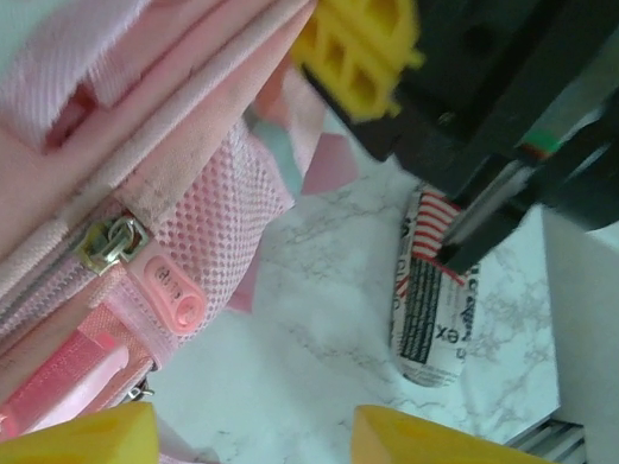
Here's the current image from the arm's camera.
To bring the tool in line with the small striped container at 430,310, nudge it right.
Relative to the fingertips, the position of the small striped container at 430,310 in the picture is higher.
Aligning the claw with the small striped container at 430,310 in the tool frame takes 12.2 cm to the right and 10.5 cm down.
